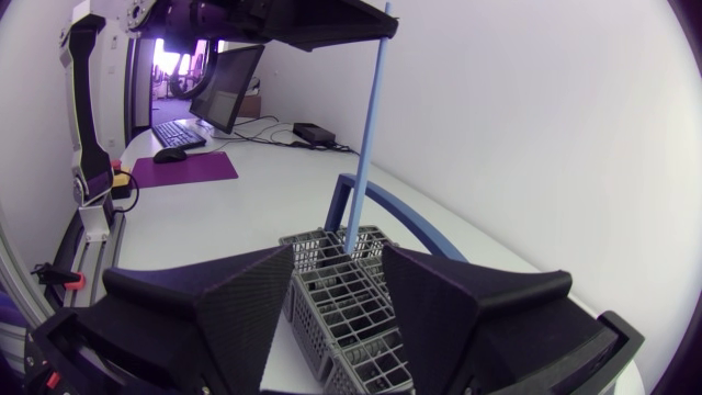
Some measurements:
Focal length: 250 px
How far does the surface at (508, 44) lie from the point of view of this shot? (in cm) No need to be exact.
The surface at (508, 44) sits about 51 cm away.
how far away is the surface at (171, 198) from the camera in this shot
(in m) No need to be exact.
0.52 m, roughly.
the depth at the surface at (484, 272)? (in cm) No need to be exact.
Close to 6 cm.
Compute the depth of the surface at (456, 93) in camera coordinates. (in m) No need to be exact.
It's about 0.70 m away.
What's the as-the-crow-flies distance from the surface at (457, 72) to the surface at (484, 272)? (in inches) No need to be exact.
Estimated: 31 in.
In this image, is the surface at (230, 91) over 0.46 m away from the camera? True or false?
true
